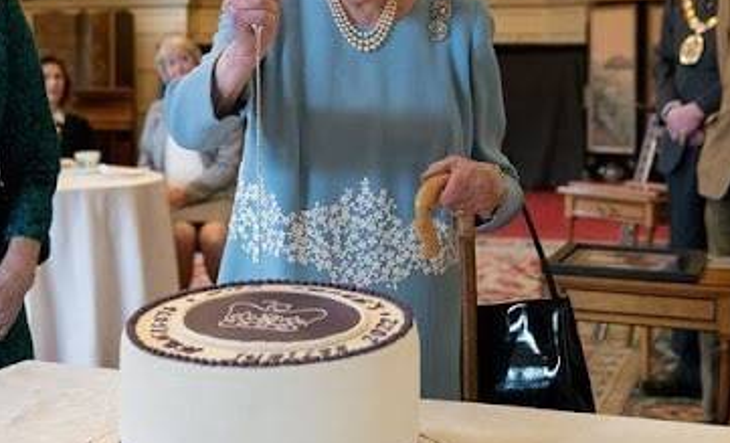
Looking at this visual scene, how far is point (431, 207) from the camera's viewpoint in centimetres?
160

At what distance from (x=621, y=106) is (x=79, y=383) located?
38.0 feet

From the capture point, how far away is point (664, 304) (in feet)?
11.5

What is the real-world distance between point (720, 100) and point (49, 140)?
8.86 feet

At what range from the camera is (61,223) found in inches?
180

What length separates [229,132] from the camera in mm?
1772

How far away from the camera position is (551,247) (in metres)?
8.88

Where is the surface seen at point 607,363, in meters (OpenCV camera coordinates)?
(0.98, 0.57, 5.31)

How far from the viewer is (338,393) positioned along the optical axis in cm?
106

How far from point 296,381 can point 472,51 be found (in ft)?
3.02

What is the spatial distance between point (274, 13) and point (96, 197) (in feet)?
10.3

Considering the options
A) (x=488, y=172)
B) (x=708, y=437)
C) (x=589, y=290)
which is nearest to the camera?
(x=708, y=437)

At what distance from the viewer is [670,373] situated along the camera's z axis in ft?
15.9

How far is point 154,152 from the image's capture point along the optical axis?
19.7 feet

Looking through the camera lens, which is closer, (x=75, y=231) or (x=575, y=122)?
(x=75, y=231)

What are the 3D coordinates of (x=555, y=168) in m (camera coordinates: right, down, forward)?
(1.94, -0.54, 13.23)

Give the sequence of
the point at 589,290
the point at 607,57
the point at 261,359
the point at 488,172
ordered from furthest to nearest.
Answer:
1. the point at 607,57
2. the point at 589,290
3. the point at 488,172
4. the point at 261,359

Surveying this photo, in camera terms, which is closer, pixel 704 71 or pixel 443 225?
pixel 443 225

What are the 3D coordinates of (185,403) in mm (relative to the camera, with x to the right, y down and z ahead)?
(-147, 149, 1056)

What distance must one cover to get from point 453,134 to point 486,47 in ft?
0.46

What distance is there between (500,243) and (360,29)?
720 centimetres

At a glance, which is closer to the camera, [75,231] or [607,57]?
[75,231]

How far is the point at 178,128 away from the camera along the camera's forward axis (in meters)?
1.76
